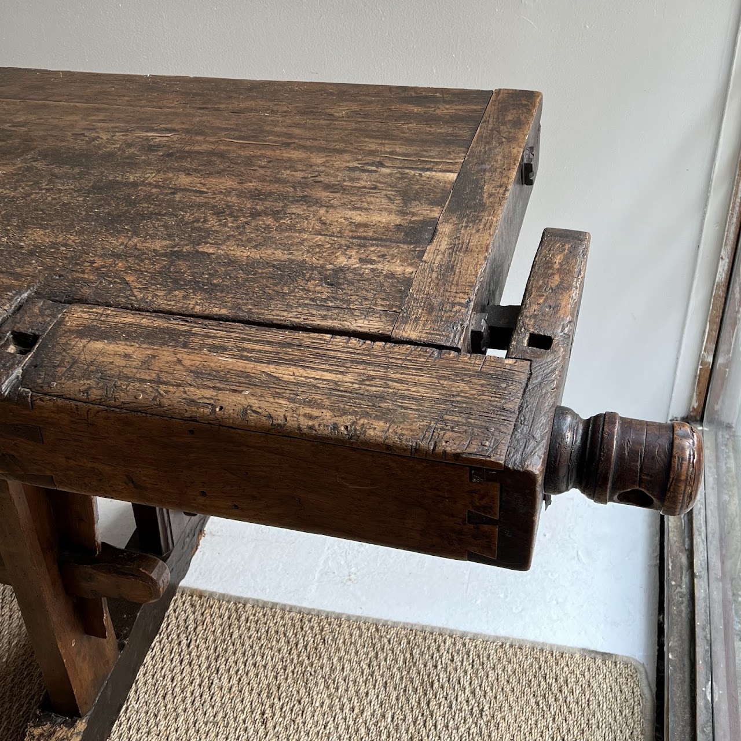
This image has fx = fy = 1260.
Is pixel (499, 394) at a shallower depth than pixel (363, 171)? Return a boolean.
Answer: True
Is pixel (153, 266) at a shallower depth than the wooden peg at (625, 460)? Return a boolean.
Answer: False
Is pixel (277, 332) less than 0.7 m from the camera? Return a boolean.
Answer: False
Estimate how far the wooden peg at (625, 460) lies from pixel (153, 266) in the physical scene.
Answer: 0.53 m.
